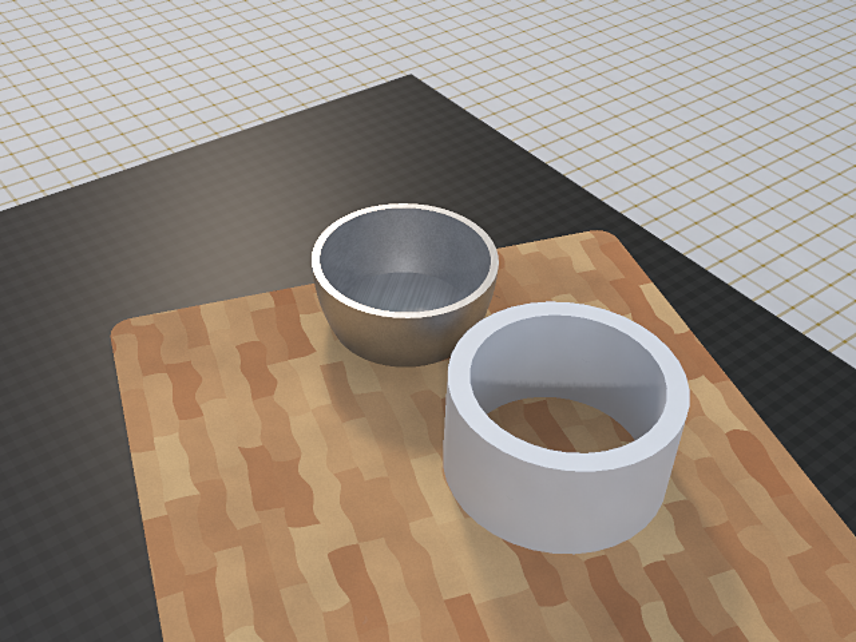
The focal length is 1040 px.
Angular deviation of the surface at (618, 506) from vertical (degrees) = 0
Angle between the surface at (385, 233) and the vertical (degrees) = 9
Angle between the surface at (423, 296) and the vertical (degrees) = 90
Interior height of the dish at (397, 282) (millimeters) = 34
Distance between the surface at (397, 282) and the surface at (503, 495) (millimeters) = 160
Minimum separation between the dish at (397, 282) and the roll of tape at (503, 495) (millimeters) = 21
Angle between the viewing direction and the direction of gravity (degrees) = 49
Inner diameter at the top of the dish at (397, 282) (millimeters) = 78
